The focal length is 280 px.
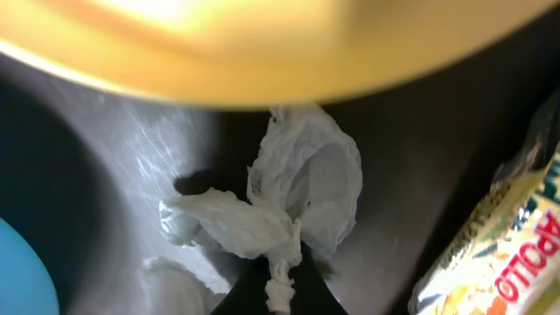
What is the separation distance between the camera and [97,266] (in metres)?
0.097

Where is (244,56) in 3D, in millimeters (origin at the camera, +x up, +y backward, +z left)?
(23, -67, 8)

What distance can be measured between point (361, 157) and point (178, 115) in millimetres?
55

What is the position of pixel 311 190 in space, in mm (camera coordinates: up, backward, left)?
(-10, -86, -10)

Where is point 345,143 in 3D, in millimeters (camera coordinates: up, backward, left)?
(4, -82, -19)

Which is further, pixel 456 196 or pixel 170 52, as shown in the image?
pixel 456 196

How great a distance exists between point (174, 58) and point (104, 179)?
0.047 metres

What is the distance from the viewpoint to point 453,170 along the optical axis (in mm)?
88

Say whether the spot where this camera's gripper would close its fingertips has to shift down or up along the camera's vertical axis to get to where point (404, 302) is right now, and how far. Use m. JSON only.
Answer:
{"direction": "down", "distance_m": 0.021}

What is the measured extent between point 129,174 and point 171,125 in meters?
0.021

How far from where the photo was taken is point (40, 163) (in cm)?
8.3

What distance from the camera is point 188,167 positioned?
0.085 metres

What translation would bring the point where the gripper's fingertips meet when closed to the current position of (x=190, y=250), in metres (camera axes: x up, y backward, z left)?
(0.003, -0.001, 0.029)

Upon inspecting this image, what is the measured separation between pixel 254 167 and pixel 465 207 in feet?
0.232

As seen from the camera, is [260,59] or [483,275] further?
[483,275]

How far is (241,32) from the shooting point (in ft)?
0.217

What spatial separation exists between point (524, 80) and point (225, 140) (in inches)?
3.36

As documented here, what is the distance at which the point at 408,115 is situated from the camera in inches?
3.19

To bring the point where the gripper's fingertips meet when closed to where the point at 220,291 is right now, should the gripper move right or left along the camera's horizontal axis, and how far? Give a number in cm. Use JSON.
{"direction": "left", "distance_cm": 2.0}

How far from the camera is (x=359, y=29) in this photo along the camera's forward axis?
0.065 meters

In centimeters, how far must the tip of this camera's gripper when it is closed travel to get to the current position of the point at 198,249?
2.7

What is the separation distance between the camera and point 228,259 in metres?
0.095

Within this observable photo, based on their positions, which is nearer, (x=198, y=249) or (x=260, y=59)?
(x=260, y=59)

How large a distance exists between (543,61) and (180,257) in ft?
0.404

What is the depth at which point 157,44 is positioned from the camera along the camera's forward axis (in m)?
0.064
